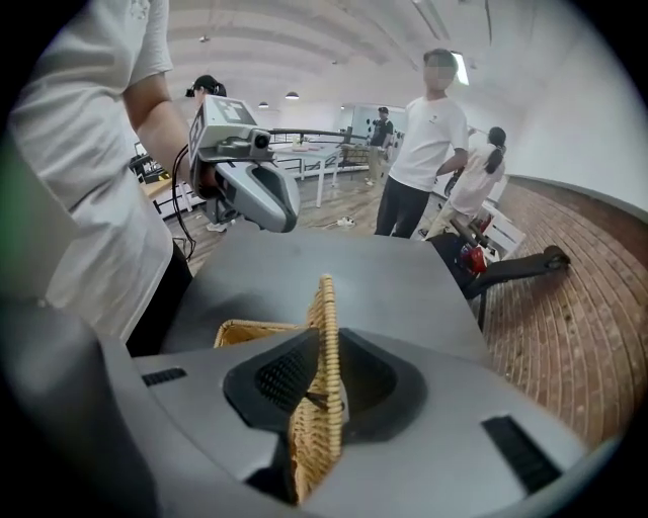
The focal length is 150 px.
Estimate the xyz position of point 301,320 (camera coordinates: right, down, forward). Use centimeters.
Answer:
(-5.6, 14.1, 30.8)

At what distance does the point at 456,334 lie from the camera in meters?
0.293

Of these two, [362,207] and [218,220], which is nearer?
[218,220]

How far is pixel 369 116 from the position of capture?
4.566 meters

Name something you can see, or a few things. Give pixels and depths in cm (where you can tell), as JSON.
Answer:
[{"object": "wicker lid", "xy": [321, 323]}, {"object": "open box", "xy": [243, 332], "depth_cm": 20.4}]

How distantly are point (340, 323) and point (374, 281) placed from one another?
6.13 inches

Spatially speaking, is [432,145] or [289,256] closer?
[289,256]

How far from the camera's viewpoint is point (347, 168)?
4.110m

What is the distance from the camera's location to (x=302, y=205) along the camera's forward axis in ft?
7.754

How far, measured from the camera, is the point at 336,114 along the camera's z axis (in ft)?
14.543

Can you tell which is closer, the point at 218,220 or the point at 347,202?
the point at 218,220

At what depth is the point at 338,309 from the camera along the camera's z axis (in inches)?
13.28

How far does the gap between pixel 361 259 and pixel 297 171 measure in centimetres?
360.7

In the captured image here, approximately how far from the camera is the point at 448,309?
349mm

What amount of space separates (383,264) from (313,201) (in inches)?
89.44

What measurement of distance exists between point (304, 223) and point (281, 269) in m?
1.677

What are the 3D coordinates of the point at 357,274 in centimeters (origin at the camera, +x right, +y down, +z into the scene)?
(8.6, 5.7, 42.0)

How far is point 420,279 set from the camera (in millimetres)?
424
